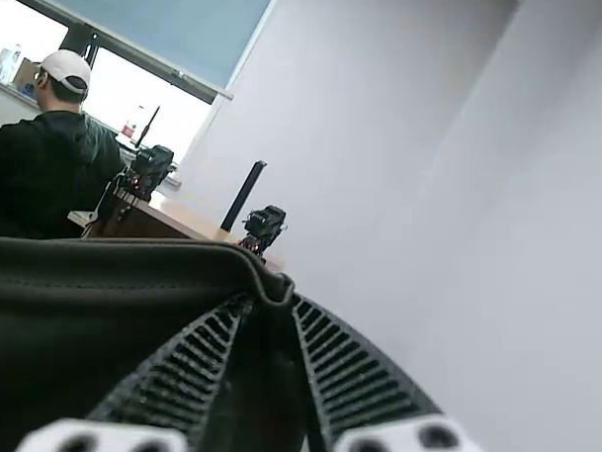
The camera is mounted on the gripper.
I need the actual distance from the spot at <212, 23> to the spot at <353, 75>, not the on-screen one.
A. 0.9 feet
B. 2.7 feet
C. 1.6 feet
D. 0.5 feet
B
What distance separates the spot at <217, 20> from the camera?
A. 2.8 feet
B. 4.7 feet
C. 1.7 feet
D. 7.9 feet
D
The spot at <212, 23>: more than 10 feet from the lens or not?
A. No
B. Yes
A
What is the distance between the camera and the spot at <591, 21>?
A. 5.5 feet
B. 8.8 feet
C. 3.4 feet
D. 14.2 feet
A
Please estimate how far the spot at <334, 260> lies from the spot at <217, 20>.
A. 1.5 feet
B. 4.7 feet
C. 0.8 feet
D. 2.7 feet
B
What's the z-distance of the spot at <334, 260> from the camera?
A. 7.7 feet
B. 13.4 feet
A
